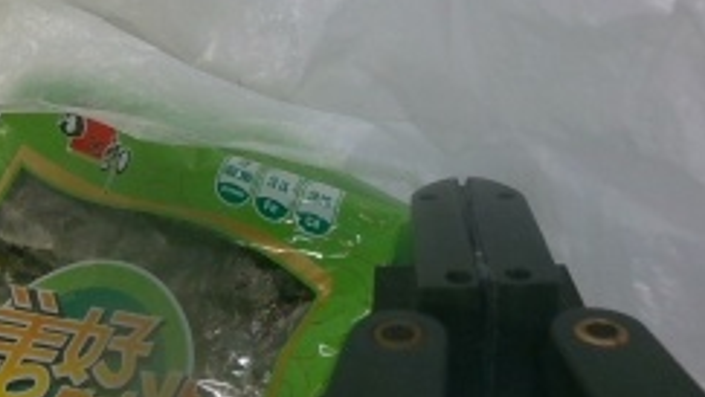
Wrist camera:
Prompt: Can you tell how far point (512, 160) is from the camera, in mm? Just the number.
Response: 139

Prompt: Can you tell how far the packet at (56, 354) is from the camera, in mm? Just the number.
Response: 136

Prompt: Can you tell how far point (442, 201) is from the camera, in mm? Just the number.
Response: 96

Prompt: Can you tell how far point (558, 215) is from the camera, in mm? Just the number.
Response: 130

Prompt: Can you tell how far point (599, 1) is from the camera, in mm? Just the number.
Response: 146

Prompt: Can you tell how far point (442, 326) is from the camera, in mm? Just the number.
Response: 70

